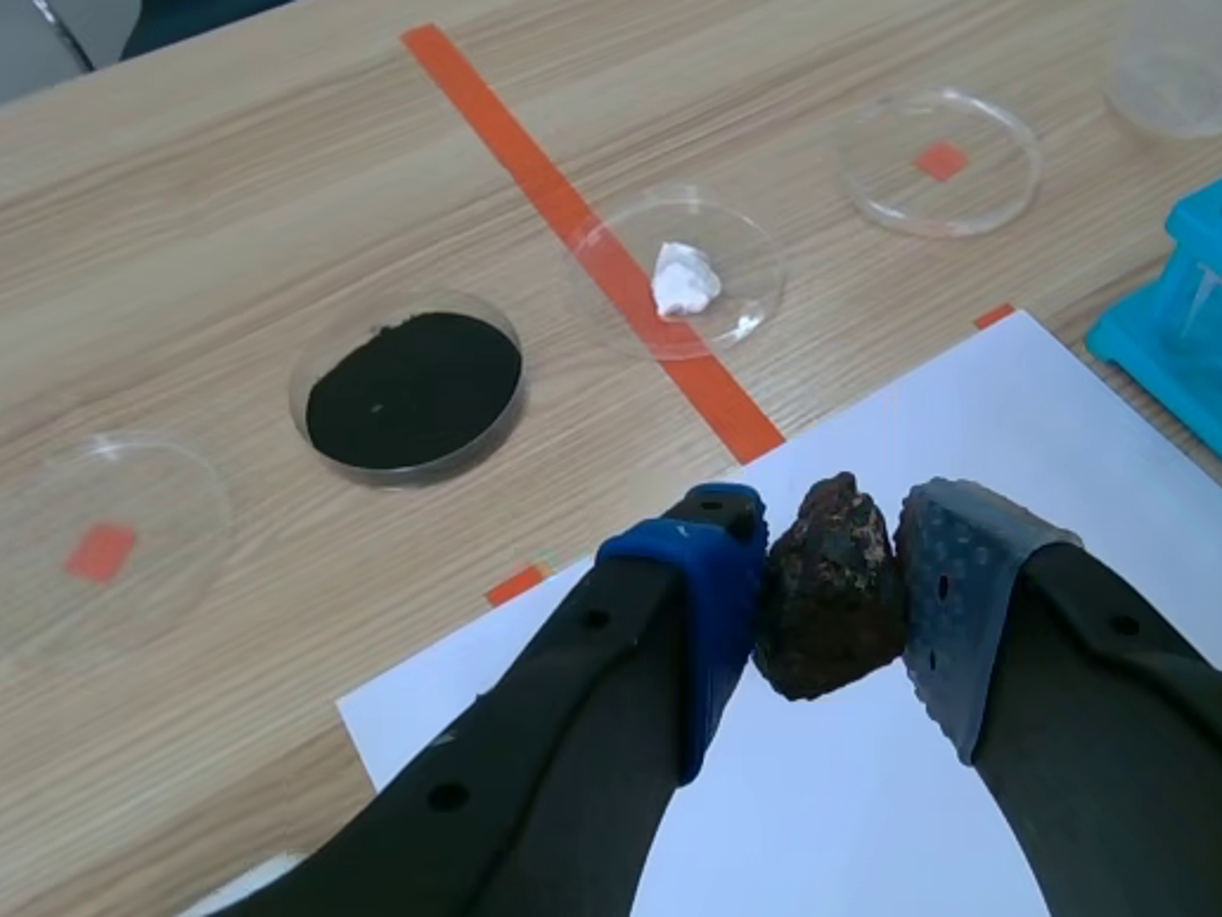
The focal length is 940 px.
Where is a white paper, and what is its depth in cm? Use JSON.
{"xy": [813, 892], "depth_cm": 26.8}
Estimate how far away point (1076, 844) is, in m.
0.10
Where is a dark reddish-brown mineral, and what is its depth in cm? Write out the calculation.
Pixel: (830, 588)
Opposite edges: (797, 518), (848, 683)
Size in pixels = sqrt((848 - 797)^2 + (683 - 518)^2) = 173 px
True size: about 2.6 cm
Depth = focal length * true size / size in pixels = 940 * 2.6 / 173 = 14.1 cm
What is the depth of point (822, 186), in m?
0.42
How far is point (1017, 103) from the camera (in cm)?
44.7
